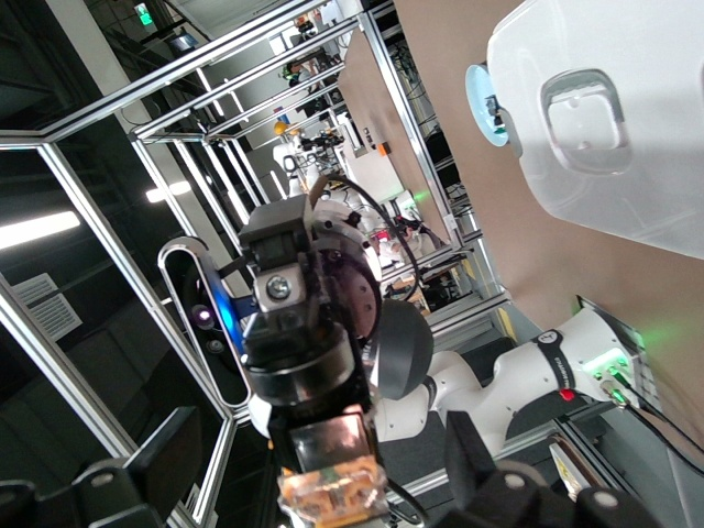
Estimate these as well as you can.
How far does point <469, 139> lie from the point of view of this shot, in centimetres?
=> 117.8 cm
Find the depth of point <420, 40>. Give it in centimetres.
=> 118.6 cm
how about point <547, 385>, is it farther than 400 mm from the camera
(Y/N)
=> Y
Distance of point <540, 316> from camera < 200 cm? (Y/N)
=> Y
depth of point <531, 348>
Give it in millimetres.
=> 879 mm
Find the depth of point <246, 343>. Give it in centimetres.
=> 26.2 cm
